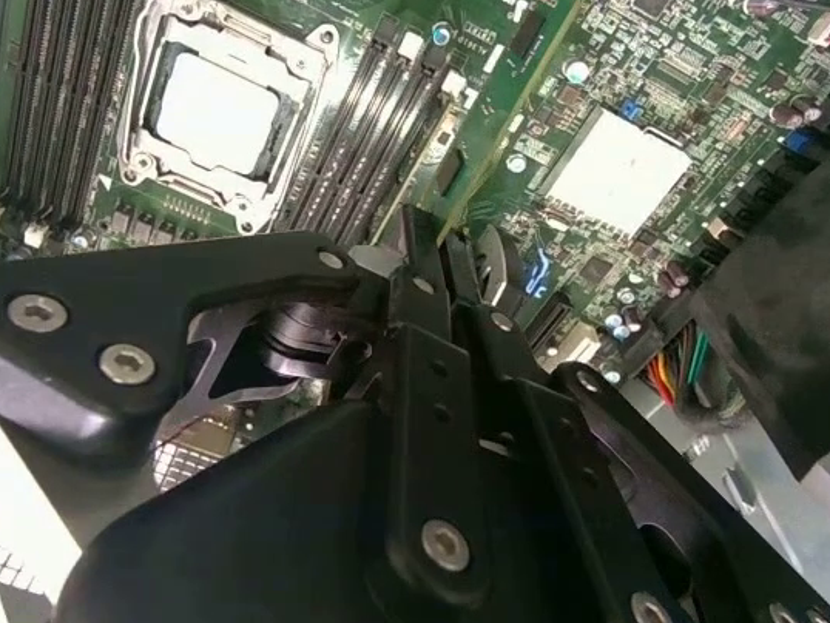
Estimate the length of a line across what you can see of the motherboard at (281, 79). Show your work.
Real size ≈ 31.6 cm
Opposite edges: (5, 23), (762, 178)
Size in pixels = √((762 - 5)² + (178 - 23)²) = 773 px
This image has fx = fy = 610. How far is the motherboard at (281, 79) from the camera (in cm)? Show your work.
Depth = focal length × real size / size in pixels = 610 × 31.6 / 773 = 24.9 cm
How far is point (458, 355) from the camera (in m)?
0.103
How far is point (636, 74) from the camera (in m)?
0.238
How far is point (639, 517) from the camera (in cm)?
10.3
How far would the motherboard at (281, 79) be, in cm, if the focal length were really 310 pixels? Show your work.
Depth = focal length × real size / size in pixels = 310 × 31.6 / 773 = 12.7 cm
